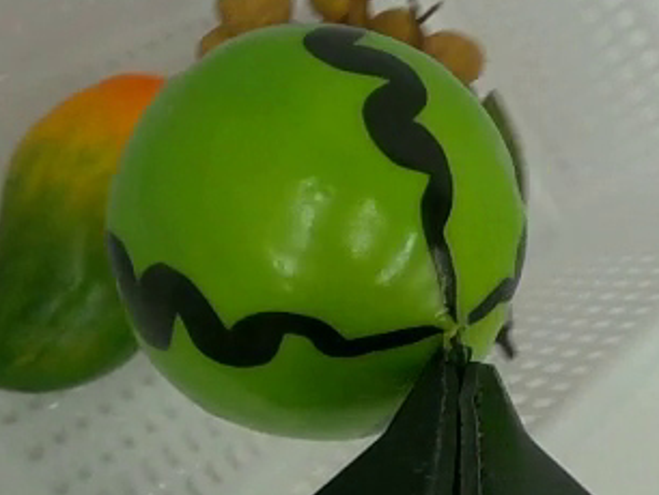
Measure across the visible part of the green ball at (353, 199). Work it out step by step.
Actual size ≈ 7.4 cm
Edge pixels: (148, 348), (483, 106)
Apparent size = sqrt((483 - 148)^2 + (348 - 106)^2) = 413 px
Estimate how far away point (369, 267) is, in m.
0.132
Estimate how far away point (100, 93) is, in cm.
28.4
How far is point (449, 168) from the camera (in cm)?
14.2
